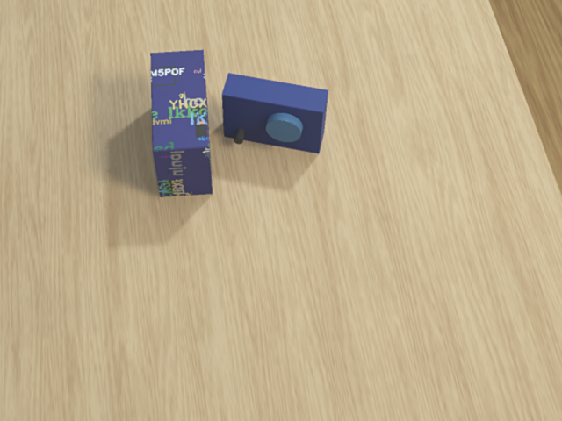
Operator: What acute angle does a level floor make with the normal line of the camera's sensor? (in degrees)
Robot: 59 deg
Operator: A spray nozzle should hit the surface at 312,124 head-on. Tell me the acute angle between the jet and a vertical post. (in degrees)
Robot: 90 deg
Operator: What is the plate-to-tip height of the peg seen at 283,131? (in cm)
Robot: 0.7 centimetres
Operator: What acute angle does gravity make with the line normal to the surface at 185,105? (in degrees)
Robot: 0 deg
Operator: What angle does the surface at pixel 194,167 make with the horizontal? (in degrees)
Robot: 90 deg
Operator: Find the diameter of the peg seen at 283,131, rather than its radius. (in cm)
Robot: 2.7 centimetres
